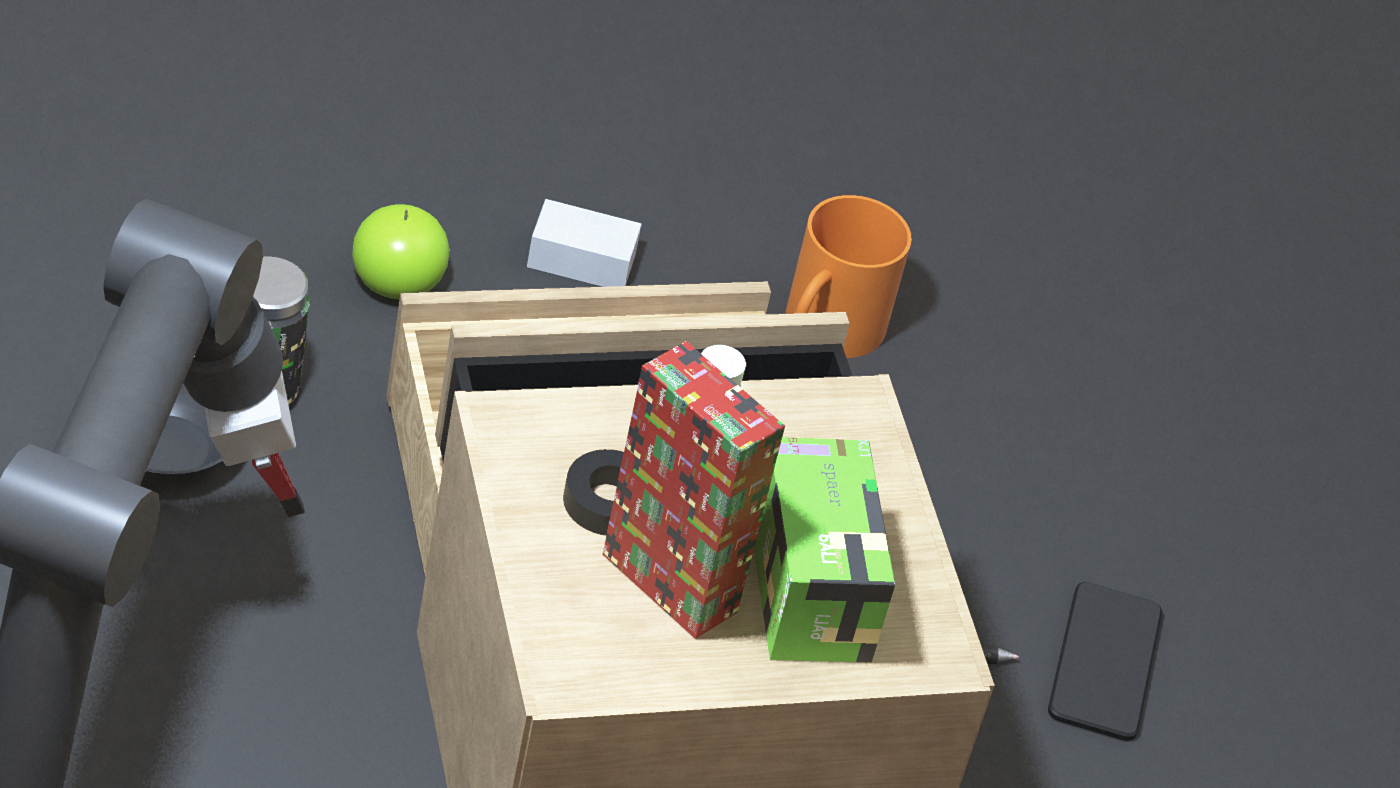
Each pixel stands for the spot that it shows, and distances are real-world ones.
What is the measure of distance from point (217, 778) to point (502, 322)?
0.437 m

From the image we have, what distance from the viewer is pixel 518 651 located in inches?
86.87

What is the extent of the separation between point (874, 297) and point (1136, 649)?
1.198ft

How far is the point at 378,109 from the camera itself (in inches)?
115.91

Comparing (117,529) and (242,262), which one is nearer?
(117,529)

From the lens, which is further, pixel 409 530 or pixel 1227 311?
pixel 1227 311

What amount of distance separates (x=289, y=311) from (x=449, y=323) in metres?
0.124

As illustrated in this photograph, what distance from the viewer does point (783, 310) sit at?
2849mm

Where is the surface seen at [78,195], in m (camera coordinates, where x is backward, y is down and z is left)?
(-2.810, -0.163, 0.510)

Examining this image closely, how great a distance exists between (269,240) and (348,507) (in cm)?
29.8

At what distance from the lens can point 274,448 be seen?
2.367 m

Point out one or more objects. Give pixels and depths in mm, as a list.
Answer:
- mug (852, 267): 2749 mm
- phone (1105, 661): 2621 mm

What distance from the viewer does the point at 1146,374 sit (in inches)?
112.83

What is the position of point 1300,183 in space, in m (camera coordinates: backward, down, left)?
(-3.074, -0.189, -0.539)

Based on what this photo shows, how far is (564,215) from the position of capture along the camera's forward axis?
111.56 inches

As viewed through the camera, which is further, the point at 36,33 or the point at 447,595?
the point at 36,33

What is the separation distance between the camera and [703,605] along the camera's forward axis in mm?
2214

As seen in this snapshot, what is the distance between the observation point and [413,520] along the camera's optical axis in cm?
261.9
